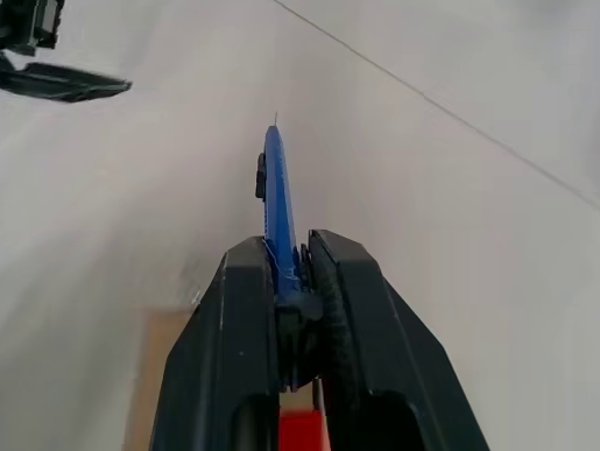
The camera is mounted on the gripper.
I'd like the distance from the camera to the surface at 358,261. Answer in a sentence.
From the lens, the surface at 358,261 is about 0.078 m away.
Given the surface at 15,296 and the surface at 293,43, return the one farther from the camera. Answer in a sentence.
Of the two, the surface at 15,296 and the surface at 293,43, the farther is the surface at 293,43.
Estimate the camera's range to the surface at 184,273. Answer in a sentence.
In this image, the depth of the surface at 184,273 is roughly 0.319 m.
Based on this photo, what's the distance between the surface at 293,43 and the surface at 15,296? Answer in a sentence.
The Euclidean distance from the surface at 293,43 to the surface at 15,296 measures 0.311 m.
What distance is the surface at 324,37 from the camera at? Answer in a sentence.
The surface at 324,37 sits 0.409 m from the camera.
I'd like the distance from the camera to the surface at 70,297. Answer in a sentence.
From the viewpoint of this photo, the surface at 70,297 is 0.329 m away.
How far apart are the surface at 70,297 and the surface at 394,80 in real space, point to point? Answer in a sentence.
distance from the surface at 70,297 to the surface at 394,80 is roughly 0.296 m
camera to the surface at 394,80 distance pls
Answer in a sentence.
The estimated depth of the surface at 394,80 from the camera is 0.371 m.
